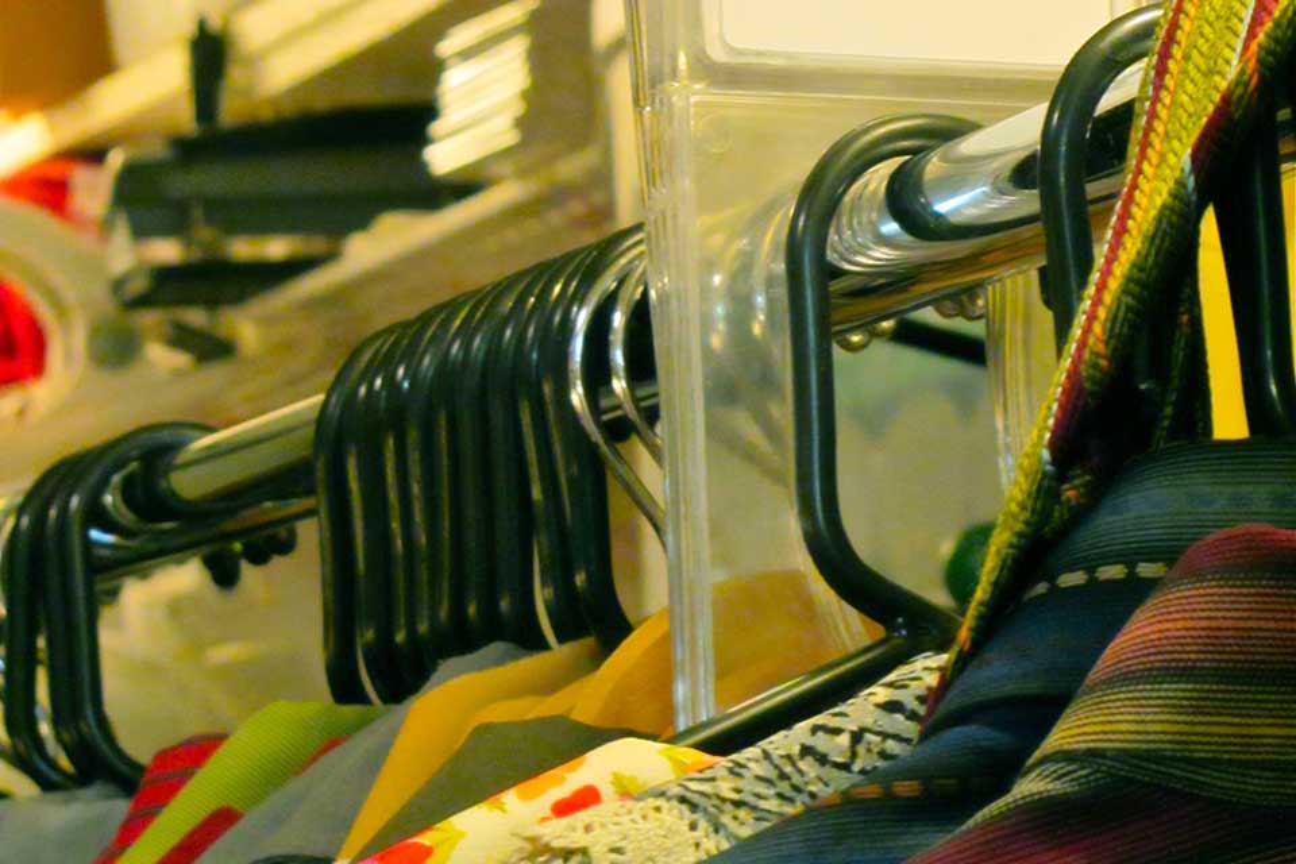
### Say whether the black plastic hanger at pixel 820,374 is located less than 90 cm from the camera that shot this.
Yes

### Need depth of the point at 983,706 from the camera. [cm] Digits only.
40

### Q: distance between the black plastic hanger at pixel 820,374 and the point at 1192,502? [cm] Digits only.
15

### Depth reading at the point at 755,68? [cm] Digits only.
59

